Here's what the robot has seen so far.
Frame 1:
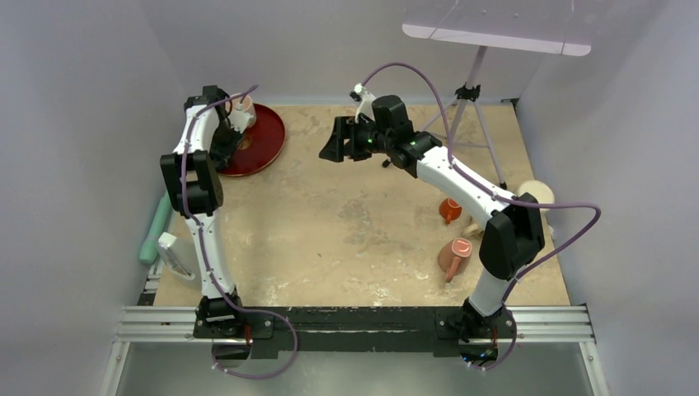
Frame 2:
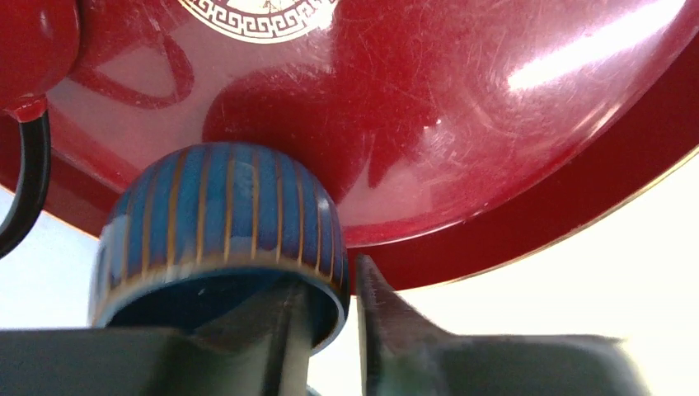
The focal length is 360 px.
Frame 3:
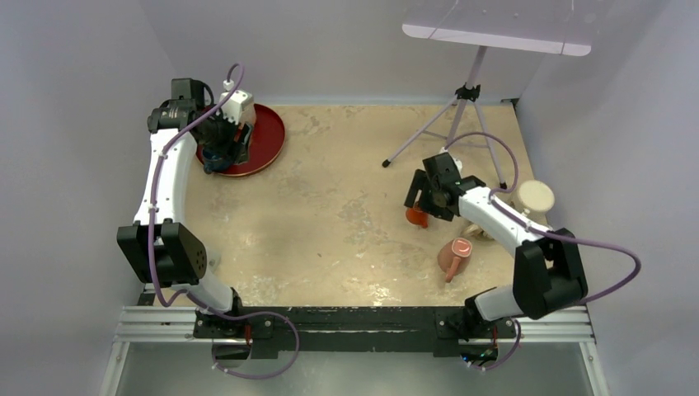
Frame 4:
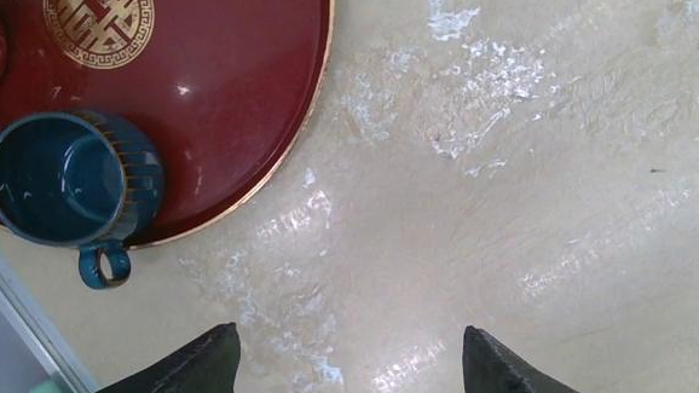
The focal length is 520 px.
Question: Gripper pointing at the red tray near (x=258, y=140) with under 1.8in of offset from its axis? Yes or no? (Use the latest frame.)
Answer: no

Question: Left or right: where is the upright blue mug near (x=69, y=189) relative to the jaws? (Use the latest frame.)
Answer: left

